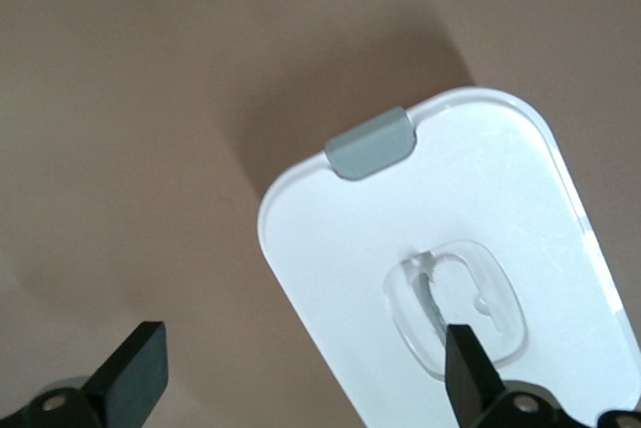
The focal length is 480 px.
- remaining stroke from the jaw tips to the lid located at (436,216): 19.4 cm
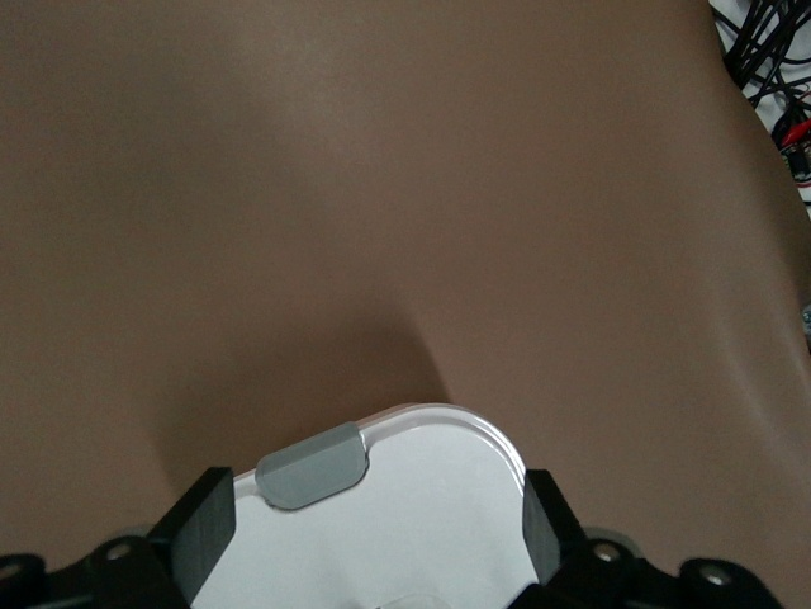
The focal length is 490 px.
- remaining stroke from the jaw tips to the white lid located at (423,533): 12.4 cm
